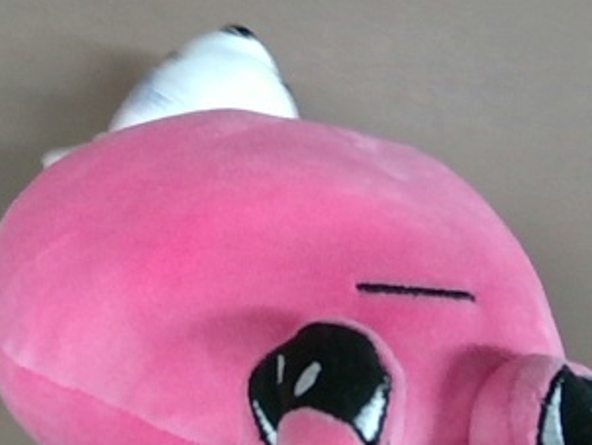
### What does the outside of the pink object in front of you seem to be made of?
It seems to be made of soft, velvety plush fabric.

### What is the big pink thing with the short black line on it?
A plush toy

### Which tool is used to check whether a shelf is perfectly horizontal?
A spirit level

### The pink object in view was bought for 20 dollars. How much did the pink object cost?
20 dollars

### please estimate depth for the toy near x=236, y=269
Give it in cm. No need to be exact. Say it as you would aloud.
seventeen centimetres

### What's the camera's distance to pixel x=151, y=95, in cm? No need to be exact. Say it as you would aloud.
forty centimetres

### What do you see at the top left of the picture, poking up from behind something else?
It is a white rounded object with a small dark tip, partly hidden from view.

